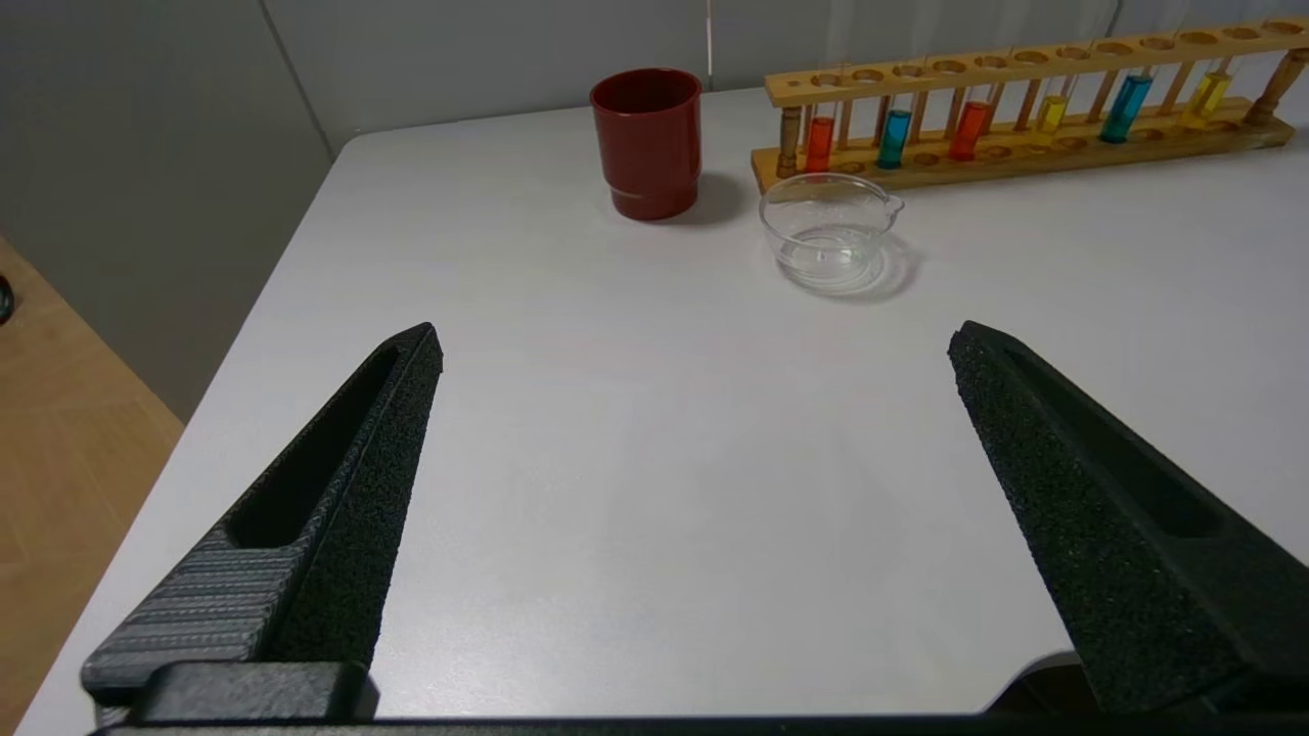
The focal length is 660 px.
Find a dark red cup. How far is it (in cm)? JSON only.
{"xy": [629, 134], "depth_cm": 46.0}
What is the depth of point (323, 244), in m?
0.525
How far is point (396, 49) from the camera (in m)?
0.638
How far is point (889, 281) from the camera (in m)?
0.431
